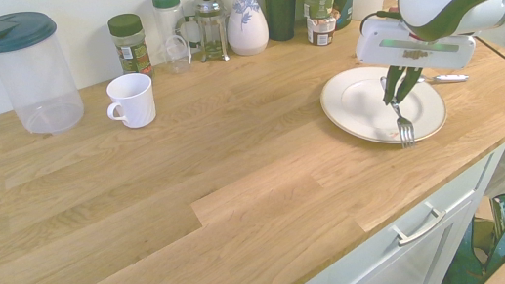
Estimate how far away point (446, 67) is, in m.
0.676
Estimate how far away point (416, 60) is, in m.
0.666
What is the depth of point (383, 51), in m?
0.654
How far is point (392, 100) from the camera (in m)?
0.733
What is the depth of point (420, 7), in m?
0.463
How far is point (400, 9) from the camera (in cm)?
49.7
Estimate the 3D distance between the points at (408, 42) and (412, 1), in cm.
18.4
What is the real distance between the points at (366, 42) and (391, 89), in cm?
12.4
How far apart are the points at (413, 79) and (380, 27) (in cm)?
13.7
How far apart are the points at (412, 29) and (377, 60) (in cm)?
17.5
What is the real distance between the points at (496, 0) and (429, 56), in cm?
20.2
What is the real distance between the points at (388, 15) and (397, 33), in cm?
3.4
